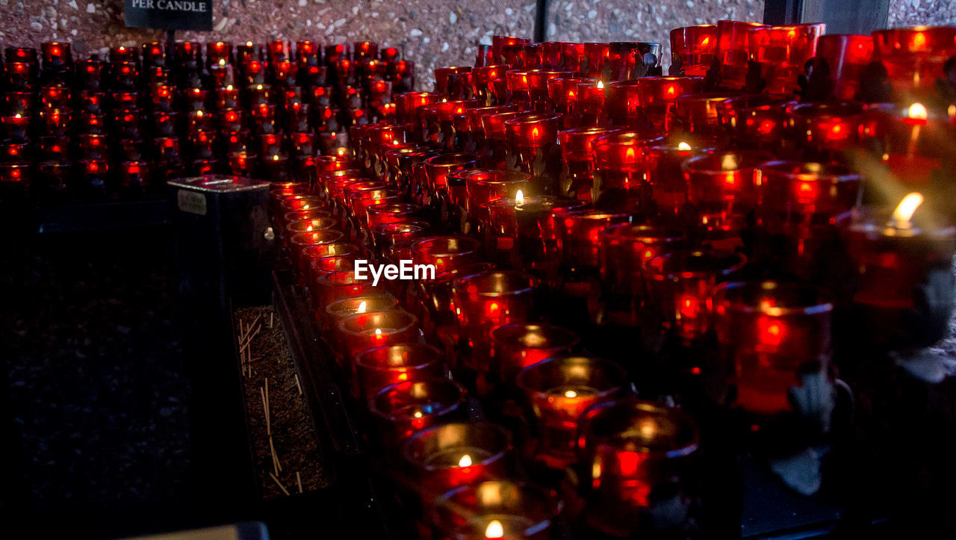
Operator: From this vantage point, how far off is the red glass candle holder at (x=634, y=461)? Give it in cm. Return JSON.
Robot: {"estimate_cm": 52.4}
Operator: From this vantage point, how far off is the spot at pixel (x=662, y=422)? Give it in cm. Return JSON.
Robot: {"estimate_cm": 56.8}
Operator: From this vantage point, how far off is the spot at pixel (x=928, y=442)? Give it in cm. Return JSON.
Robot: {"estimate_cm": 57.1}
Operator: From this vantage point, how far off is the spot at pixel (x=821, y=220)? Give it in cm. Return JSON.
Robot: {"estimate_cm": 55.8}
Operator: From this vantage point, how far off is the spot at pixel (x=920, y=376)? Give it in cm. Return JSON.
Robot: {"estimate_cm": 53.7}
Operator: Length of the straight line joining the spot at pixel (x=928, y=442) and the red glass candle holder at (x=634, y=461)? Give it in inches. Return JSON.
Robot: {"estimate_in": 6.3}
